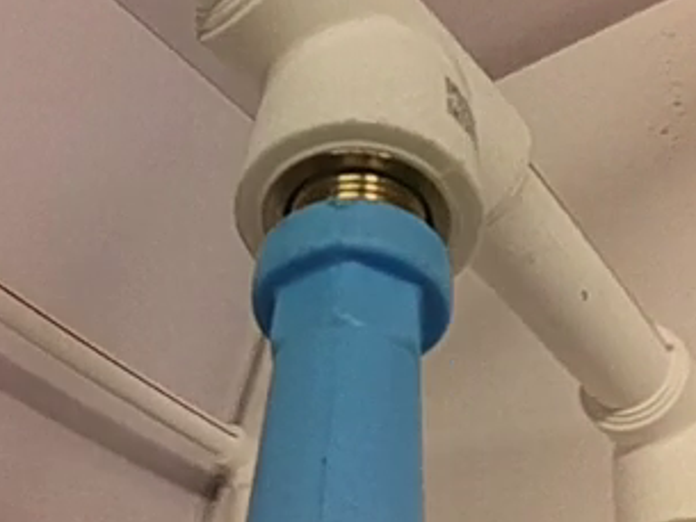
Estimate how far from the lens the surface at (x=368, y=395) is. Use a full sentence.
In camera coordinates, the surface at (x=368, y=395) has a depth of 3.4in.
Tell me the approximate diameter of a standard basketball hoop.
A standard basketball hoop is about 18 inches (roughly 46 cm) across.
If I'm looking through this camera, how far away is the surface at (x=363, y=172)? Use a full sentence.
The distance between the lens and the surface at (x=363, y=172) is 4.3in.
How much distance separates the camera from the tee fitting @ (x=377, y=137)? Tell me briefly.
The scene depth at the tee fitting @ (x=377, y=137) is 4.2in.
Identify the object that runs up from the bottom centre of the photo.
It is a blue tube-shaped piece with a wider collar at its upper end.
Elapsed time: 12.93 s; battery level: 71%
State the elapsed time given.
The elapsed time is 12.93 s.
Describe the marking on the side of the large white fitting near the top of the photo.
It is a small dark grey printed patch that looks like a blurry code or label.
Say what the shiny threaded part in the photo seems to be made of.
Brass or a similar golden metal
